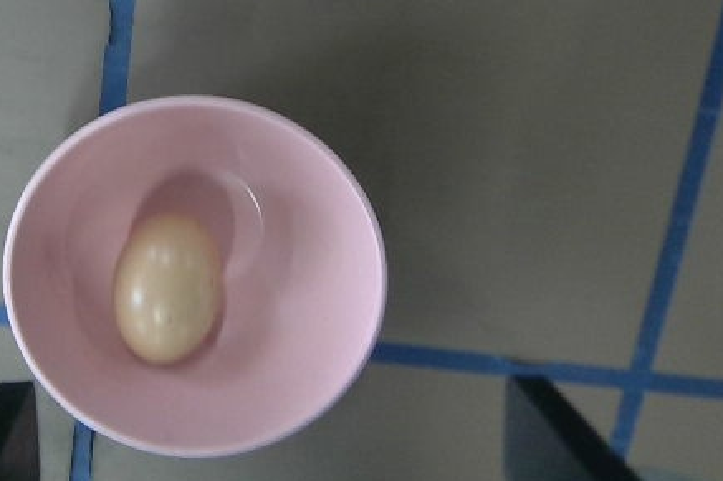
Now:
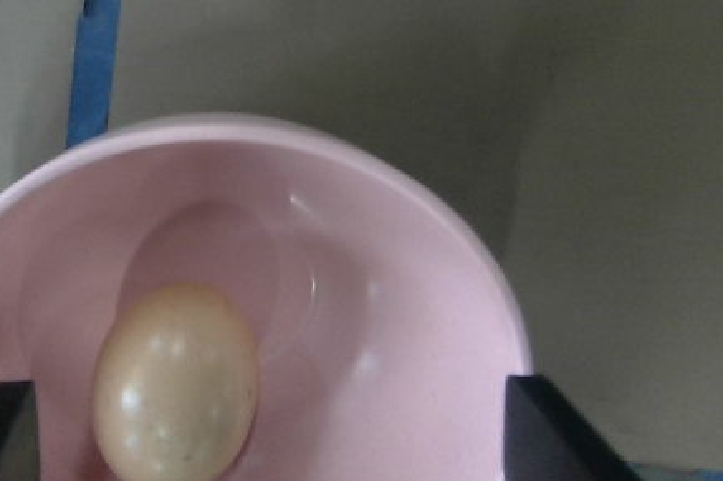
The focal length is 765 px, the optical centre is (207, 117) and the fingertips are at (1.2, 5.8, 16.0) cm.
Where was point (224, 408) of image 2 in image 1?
[198, 300]
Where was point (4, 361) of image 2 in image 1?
[58, 273]
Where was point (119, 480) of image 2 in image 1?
[133, 353]
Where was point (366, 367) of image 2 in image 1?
[296, 277]
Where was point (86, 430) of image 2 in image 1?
[109, 327]
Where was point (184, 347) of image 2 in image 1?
[171, 257]
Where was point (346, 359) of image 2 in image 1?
[283, 273]
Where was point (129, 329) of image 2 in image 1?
[136, 249]
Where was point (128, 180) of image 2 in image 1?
[137, 145]
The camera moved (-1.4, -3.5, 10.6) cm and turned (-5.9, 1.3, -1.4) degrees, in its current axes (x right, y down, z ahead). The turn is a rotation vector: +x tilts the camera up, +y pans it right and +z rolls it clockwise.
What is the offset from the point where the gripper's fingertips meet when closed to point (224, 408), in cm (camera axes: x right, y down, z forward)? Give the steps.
Same point in image 1: (198, 300)
Lens distortion: small
Without the rotation = (198, 300) rotated by (5.9, -1.3, 1.4) degrees = (178, 218)
Parallax in y = 218 - 408 = -190 px
Pixels from centre = 218 - 117 = 101 px
Depth = (focal length * move down - pixels from centre * move ahead) / parallax = (765 * (-3.5) - 101 * 10.6) / (-190) = (-2677.5 - 1070.6) / (-190) = -3748.1 / (-190) = 19.7 cm
Right of the camera = (x - centre x) * depth / focal length = (224 - 207) * 19.7 / 765 = 0.4 cm
Down from the camera = (y - centre y) * depth / focal length = (408 - 117) * 19.7 / 765 = 7.5 cm
From the fingertips = (right, down, depth) - fingertips = (0.4, 7.5, 19.7) - (1.2, 5.8, 16.0) = (-0.8, 1.7, 3.7) cm
Is that point where the fingertips would close? no
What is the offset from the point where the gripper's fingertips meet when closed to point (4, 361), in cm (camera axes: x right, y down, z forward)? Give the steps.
Same point in image 1: (58, 273)
Lens distortion: small
Without the rotation = (58, 273) rotated by (5.9, -1.3, 1.4) degrees = (40, 189)
Parallax in y = 189 - 361 = -172 px
Pixels from centre = 189 - 117 = 72 px
Depth = (focal length * move down - pixels from centre * move ahead) / parallax = (765 * (-3.5) - 72 * 10.6) / (-172) = (-2677.5 - 763.2) / (-172) = -3440.7 / (-172) = 20.0 cm
Right of the camera = (x - centre x) * depth / focal length = (4 - 207) * 20.0 / 765 = -5.3 cm
Down from the camera = (y - centre y) * depth / focal length = (361 - 117) * 20.0 / 765 = 6.4 cm
From the fingertips = (right, down, depth) - fingertips = (-5.3, 6.4, 20.0) - (1.2, 5.8, 16.0) = (-6.5, 0.6, 4.0) cm
Is that point where the fingertips would close? no
